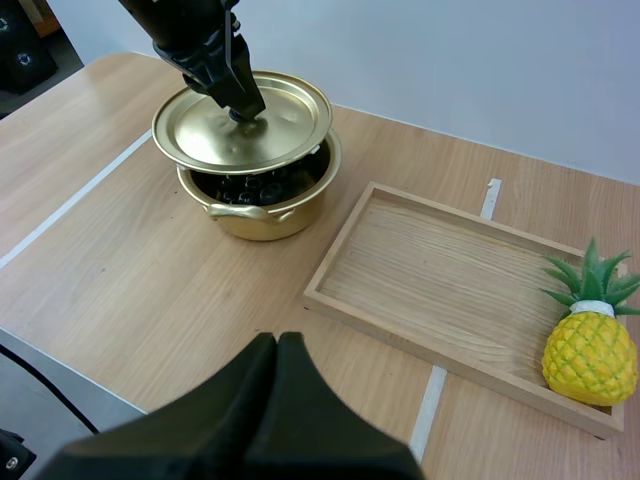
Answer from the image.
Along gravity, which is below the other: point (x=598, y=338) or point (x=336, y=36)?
It's point (x=598, y=338).

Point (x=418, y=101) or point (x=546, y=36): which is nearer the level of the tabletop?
It's point (x=418, y=101).

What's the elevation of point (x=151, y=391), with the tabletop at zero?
Its height is 0.0 centimeters.

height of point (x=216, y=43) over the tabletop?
Its height is 19.3 centimeters.

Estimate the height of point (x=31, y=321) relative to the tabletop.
Its height is 0.0 centimeters.

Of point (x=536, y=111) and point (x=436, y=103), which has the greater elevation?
It's point (x=536, y=111).

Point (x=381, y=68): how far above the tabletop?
It's 6.8 centimeters up.

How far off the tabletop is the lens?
The camera is at 33.0 centimeters.

